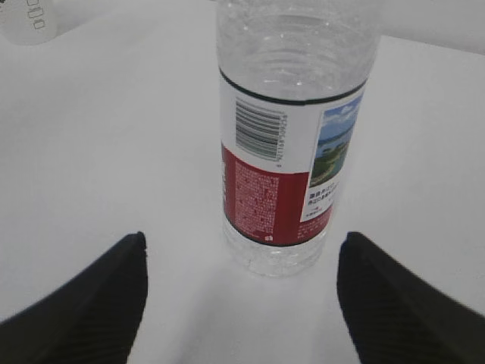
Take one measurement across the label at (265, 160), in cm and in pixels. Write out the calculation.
Actual span: about 5.9 cm
Edge pixels: (222, 157), (341, 166)
Span in the image = sqrt((341 - 222)^2 + (166 - 157)^2) = 119 px
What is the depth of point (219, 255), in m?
0.240
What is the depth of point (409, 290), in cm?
8.1
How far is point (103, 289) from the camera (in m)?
0.084
